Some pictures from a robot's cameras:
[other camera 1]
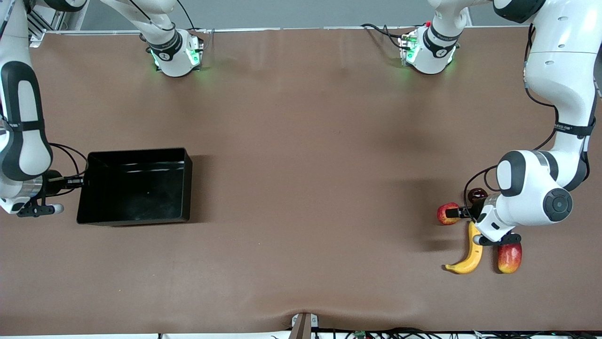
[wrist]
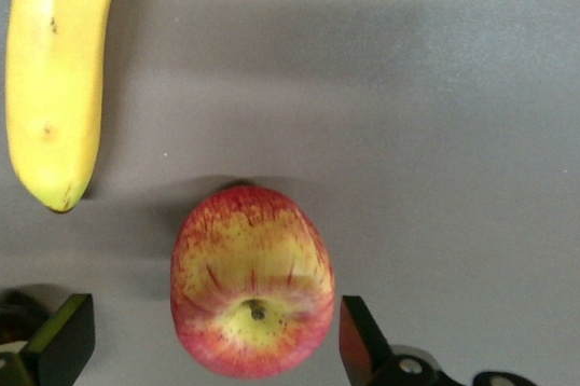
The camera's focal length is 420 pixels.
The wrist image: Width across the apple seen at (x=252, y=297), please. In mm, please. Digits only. 63
